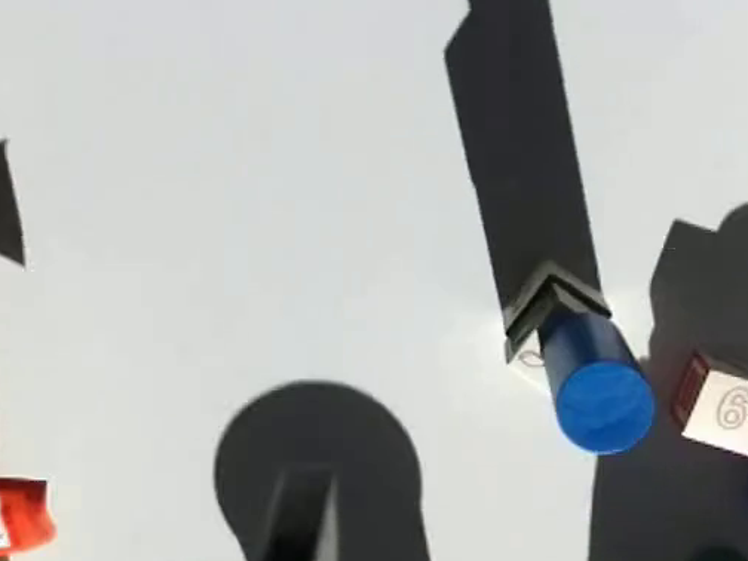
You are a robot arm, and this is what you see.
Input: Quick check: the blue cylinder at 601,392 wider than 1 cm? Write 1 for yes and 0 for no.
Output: 1
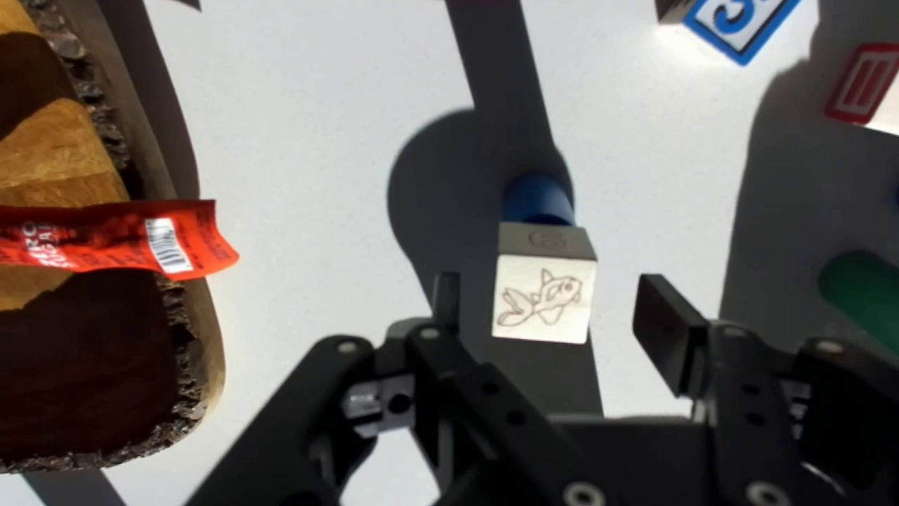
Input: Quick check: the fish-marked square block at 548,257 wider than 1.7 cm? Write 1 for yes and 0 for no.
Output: 1
